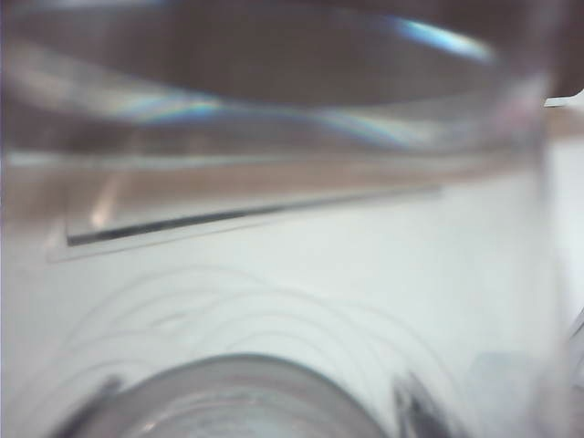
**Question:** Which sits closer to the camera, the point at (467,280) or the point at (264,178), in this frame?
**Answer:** The point at (467,280), by the look of it.

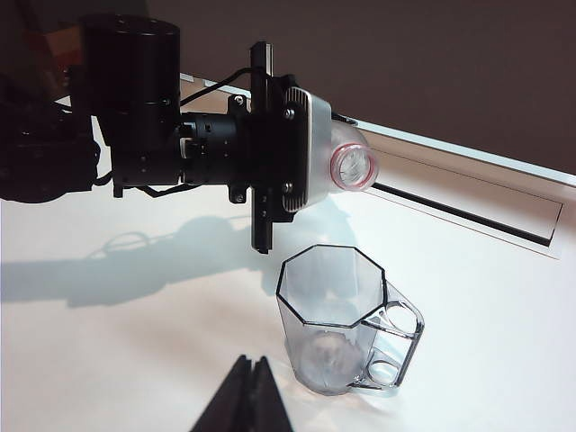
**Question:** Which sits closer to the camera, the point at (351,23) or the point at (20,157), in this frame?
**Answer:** The point at (20,157), by the look of it.

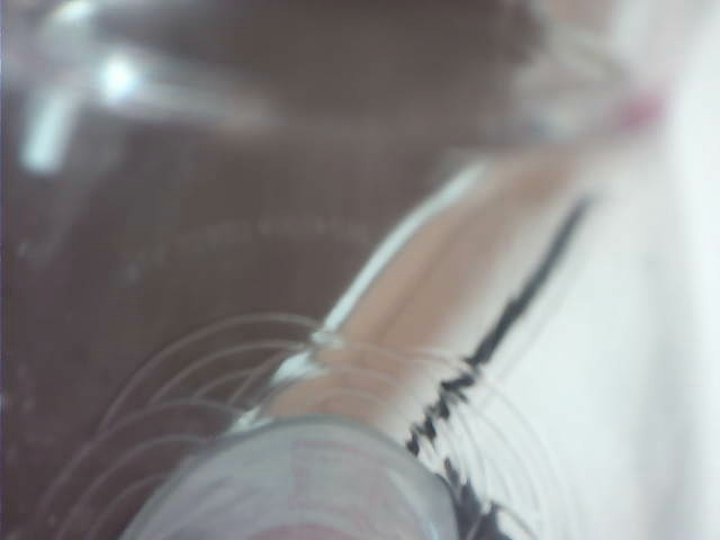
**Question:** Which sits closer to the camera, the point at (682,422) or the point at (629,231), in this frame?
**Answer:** The point at (682,422), by the look of it.

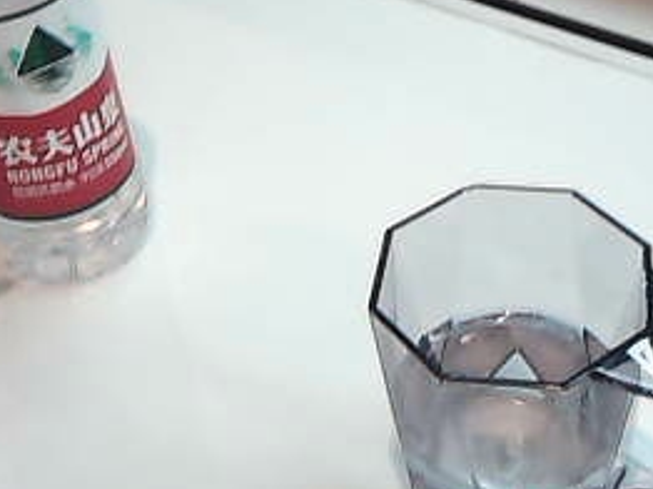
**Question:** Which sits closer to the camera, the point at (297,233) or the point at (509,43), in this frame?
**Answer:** The point at (297,233), by the look of it.

